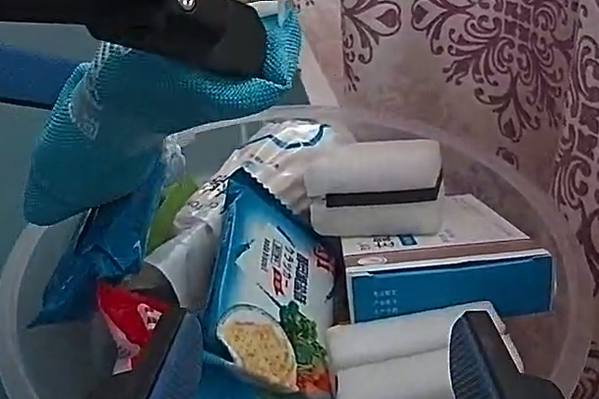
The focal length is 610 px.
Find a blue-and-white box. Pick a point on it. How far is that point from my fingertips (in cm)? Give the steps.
Where the fingertips would meet: at (325, 332), depth ≈ 12.9 cm
Blue-and-white box: at (481, 258), depth ≈ 17.5 cm
Forward = object depth - fingertip depth = 17.5 - 12.9 = 4.6 cm
Right of the fingertips ≈ 4.7 cm
Down from the fingertips ≈ -0.9 cm
Straight-line distance = sqrt(forward^2 + right^2 + down^2) = sqrt(4.6^2 + 4.7^2 + (-0.9)^2) = 6.6 cm
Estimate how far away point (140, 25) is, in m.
0.121
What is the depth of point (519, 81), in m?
0.344
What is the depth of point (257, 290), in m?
0.184
